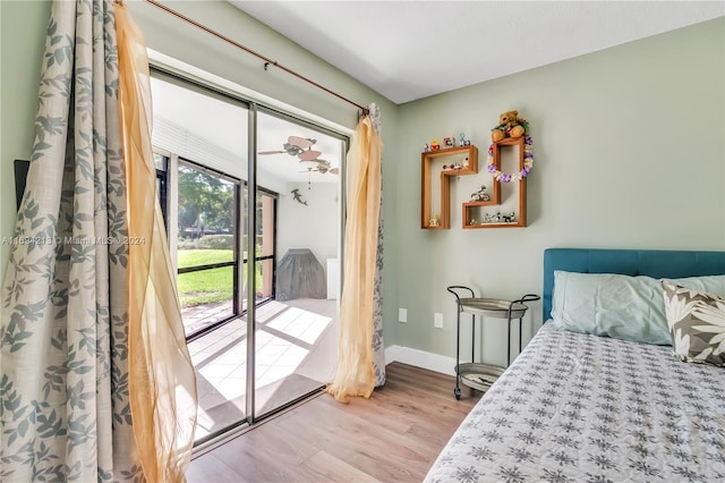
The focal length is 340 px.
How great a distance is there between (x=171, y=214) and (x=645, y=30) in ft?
9.56

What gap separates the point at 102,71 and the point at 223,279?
1173mm

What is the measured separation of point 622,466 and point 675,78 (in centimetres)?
230

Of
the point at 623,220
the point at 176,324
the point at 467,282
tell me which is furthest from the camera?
the point at 467,282

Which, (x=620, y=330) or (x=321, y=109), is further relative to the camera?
(x=321, y=109)

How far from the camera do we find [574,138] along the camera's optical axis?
231 centimetres

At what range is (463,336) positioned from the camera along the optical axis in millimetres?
2816

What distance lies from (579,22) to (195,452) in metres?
3.19

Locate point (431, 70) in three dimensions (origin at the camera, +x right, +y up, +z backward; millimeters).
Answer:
(505, 1257, -2494)

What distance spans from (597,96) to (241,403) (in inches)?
119

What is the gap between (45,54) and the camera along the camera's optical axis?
118cm

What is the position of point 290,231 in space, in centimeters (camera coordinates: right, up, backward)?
(-51, 7, -241)

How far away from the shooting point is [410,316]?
10.2 feet

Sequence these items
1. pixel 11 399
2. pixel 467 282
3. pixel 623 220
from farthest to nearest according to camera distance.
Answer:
1. pixel 467 282
2. pixel 623 220
3. pixel 11 399

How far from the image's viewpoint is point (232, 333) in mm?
2084

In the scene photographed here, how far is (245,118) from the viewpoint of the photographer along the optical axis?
6.82ft

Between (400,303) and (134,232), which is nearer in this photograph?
(134,232)

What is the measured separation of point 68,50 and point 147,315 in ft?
3.26

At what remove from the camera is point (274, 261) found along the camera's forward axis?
230 cm

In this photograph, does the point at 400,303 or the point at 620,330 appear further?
the point at 400,303

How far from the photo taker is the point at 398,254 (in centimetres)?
318

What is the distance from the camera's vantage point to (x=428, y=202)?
2.91m

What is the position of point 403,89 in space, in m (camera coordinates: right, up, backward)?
(0.34, 1.26, -2.80)
